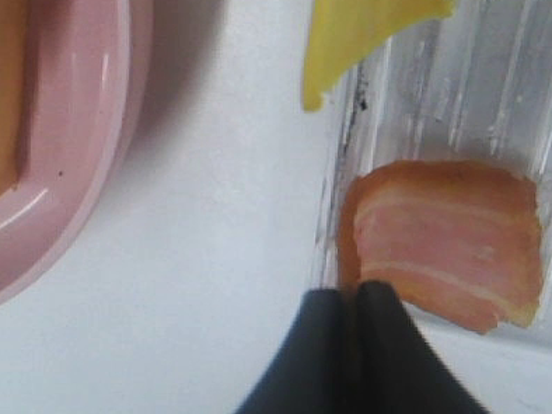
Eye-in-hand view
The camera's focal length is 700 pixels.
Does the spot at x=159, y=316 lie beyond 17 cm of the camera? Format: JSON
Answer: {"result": true}
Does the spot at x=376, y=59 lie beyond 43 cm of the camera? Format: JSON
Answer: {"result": false}
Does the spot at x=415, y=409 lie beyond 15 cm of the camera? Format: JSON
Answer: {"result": false}
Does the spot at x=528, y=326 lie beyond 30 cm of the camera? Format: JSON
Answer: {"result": false}
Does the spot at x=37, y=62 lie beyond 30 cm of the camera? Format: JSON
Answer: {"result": false}
